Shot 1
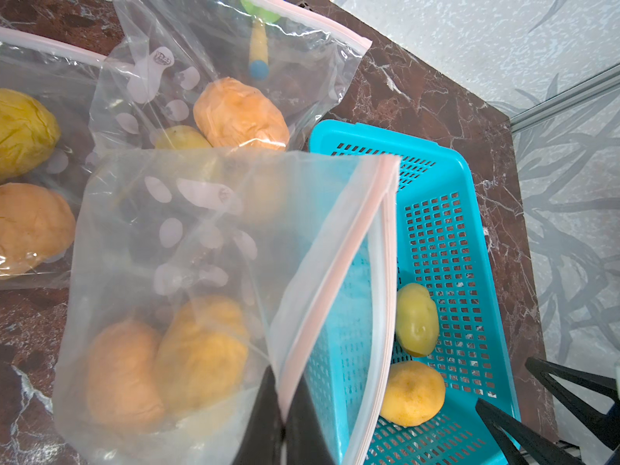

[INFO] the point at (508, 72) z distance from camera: 25.8 inches
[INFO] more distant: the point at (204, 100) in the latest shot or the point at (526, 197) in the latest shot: The point at (526, 197) in the latest shot
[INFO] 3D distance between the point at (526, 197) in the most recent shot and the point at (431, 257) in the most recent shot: 21.0 inches
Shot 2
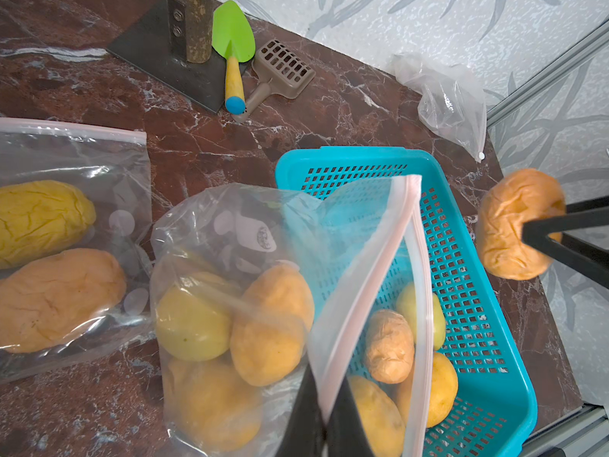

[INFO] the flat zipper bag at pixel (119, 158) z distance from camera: 11.7 inches
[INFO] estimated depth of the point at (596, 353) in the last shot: 20.5 inches
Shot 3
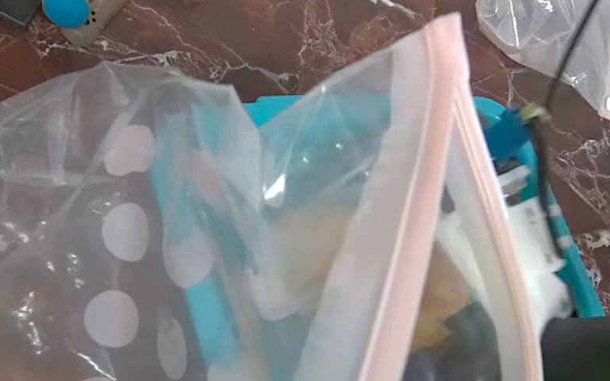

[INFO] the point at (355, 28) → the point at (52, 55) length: 10.4 inches
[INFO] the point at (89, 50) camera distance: 14.5 inches
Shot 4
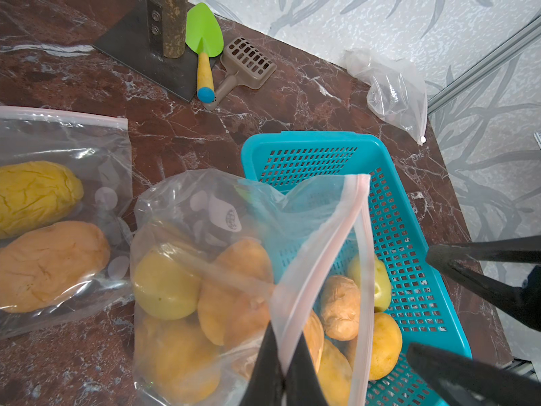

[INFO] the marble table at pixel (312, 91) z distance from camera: 20.2 inches
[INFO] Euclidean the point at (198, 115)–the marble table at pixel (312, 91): 10.9 inches
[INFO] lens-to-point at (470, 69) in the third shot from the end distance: 24.5 inches
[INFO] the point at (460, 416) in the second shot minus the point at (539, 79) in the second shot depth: -12.7 inches
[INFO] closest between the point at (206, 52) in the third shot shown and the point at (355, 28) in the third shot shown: The point at (206, 52) in the third shot shown
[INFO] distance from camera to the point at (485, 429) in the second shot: 11.1 inches
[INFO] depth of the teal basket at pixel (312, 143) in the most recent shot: 12.5 inches
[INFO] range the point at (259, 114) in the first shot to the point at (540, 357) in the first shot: 28.9 inches
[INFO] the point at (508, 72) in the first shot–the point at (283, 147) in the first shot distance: 27.3 inches
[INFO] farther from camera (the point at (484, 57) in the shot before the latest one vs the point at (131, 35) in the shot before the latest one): The point at (484, 57) in the shot before the latest one
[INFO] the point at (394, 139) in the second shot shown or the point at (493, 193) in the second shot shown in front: The point at (493, 193) in the second shot shown
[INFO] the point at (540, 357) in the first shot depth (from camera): 23.7 inches
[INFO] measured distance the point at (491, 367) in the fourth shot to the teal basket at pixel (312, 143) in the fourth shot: 10.6 inches
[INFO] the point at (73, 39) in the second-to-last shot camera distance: 14.4 inches
